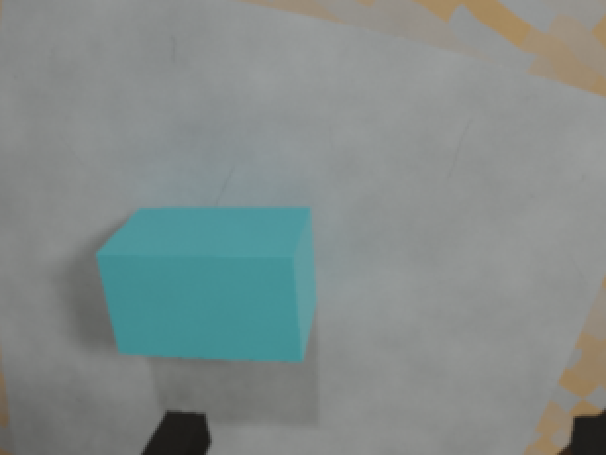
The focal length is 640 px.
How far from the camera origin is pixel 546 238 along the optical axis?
0.268 metres

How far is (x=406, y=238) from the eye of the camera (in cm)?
27.7

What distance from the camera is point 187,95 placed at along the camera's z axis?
0.873ft

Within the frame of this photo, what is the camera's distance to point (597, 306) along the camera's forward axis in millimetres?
278

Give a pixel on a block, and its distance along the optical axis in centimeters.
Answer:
[212, 283], 24.2 centimeters

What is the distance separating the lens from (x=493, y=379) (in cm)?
30.1

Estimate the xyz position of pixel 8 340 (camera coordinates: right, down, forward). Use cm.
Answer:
(-17.0, 6.3, 33.5)

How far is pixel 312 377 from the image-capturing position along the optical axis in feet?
1.031

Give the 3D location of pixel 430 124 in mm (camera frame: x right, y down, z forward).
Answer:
(52, -43, 256)

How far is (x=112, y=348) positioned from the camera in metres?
0.325

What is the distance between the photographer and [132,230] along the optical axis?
26.5 centimetres
